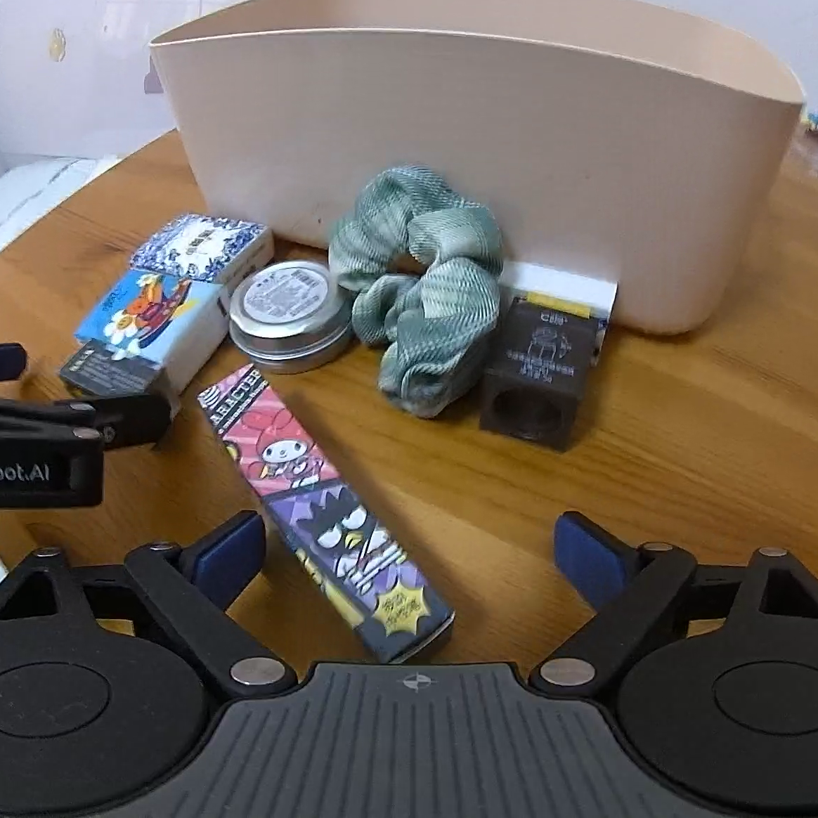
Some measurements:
[request] Suppose a caption reads 'the blue cartoon tissue pack appears on the right side of the dark brown block @ x=535, y=371'. Is the caption in error?
[reply] Yes.
[request] Would pulling the dark brown block @ x=535, y=371 to the right bring it closer to the centre of the photo?
[reply] No.
[request] If the blue cartoon tissue pack had to be moved to sit on the centre marker, should it go right or left?
[reply] Right.
[request] If I poke the blue-white packet @ x=202, y=246 on its right side, will it slide toward the centre of the photo?
[reply] No.
